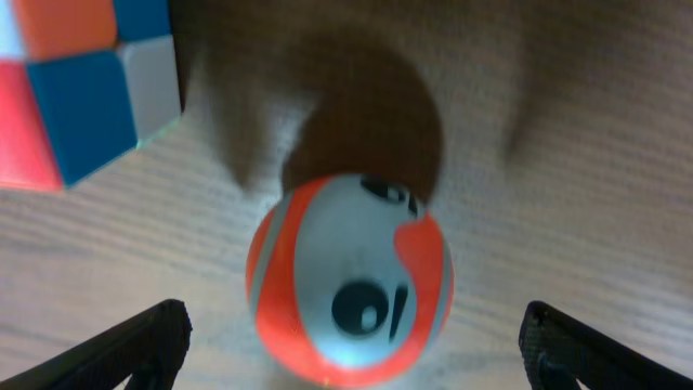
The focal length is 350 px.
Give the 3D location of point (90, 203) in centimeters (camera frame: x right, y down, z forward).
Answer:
(-9.7, 0.3, 13.0)

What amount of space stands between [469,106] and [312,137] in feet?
0.16

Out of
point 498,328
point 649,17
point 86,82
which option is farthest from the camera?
point 498,328

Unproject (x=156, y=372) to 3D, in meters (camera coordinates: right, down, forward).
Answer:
(-0.047, 0.043, 0.085)

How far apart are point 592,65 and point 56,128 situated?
0.431 feet

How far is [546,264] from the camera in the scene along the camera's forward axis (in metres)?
0.14

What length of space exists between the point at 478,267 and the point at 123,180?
0.14 meters

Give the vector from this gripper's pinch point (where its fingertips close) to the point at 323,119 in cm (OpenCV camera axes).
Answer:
(-0.7, -5.8, 1.6)

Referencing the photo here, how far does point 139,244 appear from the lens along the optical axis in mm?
139

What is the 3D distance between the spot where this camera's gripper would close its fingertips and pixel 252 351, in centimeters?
9.7

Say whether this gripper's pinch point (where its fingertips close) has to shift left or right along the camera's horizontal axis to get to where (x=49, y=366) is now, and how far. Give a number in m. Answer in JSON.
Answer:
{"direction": "left", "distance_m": 0.051}

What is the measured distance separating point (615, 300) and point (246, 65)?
169 millimetres

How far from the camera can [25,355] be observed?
7.01 inches

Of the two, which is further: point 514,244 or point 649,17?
point 514,244

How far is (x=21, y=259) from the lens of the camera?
145 mm

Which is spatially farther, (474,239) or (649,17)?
(474,239)

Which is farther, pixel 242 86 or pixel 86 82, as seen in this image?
pixel 242 86

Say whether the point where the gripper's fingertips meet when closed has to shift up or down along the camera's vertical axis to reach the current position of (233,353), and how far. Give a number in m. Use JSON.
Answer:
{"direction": "down", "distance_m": 0.044}

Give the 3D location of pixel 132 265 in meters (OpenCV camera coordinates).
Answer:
(-0.090, 0.029, 0.145)

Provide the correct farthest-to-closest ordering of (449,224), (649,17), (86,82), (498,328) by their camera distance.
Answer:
(498,328)
(449,224)
(649,17)
(86,82)

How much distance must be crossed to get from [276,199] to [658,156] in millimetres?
128

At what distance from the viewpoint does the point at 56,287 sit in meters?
0.15

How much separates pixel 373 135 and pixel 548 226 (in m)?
0.07

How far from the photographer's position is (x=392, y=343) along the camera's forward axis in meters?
0.08

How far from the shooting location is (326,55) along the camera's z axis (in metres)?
0.10

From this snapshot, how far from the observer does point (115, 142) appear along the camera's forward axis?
0.08 m

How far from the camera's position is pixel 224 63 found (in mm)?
104
